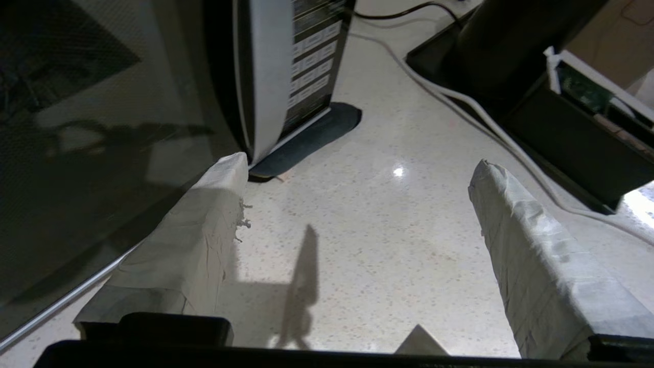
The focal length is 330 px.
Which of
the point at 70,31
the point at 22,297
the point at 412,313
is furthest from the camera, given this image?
the point at 412,313

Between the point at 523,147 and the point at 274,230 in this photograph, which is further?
the point at 523,147

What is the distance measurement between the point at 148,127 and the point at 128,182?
4.3cm

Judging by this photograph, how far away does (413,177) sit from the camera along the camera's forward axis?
40.0cm

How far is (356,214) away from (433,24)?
395mm

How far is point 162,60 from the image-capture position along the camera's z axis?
17.5 centimetres

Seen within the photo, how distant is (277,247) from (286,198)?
0.06m

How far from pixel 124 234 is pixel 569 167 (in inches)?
20.03

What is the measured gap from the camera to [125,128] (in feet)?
0.61

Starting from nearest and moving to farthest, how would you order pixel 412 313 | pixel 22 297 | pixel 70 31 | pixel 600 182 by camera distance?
pixel 70 31 < pixel 22 297 < pixel 412 313 < pixel 600 182

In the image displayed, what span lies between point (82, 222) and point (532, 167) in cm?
49.1

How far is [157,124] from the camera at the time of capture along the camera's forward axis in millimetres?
200

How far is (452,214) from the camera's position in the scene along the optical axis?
0.39 metres

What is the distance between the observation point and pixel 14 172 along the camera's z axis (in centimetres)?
15.4

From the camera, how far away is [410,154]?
0.42 meters

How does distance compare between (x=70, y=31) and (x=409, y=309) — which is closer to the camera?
(x=70, y=31)

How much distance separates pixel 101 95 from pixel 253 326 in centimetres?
21.9

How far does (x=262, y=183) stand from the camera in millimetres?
360

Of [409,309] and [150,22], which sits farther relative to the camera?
[409,309]

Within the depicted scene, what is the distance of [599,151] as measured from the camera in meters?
0.39

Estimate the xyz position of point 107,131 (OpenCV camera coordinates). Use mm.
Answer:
(-121, -29, 178)

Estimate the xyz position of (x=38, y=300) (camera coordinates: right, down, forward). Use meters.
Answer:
(-0.195, 0.078, 0.218)

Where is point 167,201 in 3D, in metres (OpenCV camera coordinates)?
(-0.127, 0.013, 0.257)
